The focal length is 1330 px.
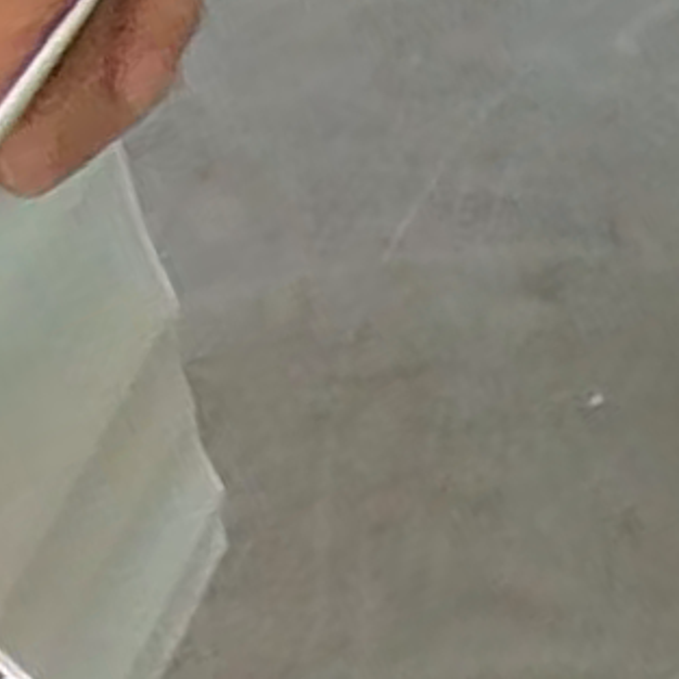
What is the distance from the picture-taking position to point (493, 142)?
1871 millimetres

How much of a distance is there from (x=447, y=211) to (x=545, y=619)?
21.60 inches

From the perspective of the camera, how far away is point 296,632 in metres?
1.470

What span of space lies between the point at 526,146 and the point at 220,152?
1.419ft

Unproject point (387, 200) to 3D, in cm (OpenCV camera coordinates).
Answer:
(6.4, -18.7, 179.3)

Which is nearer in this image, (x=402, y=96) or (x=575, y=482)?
(x=575, y=482)

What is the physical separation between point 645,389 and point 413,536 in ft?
1.114

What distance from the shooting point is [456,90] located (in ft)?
6.344

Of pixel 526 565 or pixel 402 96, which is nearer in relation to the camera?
pixel 526 565

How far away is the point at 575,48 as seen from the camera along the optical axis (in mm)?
1979

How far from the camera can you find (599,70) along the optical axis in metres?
1.954

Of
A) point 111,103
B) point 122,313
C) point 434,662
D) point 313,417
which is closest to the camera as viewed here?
point 111,103

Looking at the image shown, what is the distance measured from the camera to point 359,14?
1997mm

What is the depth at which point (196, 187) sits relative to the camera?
1803mm

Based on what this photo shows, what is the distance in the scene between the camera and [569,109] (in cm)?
192.0

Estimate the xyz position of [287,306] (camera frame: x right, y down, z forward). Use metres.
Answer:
(-0.065, -0.041, 1.673)

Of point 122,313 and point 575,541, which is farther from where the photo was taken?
point 575,541

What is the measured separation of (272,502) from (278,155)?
0.513 m

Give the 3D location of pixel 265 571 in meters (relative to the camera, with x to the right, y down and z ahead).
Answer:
(-0.082, 0.255, 1.496)

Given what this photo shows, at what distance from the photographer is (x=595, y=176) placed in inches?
72.50

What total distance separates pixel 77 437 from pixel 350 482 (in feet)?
4.033

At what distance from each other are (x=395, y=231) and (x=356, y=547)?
43.3cm

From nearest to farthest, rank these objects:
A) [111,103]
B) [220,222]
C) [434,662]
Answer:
[111,103]
[434,662]
[220,222]
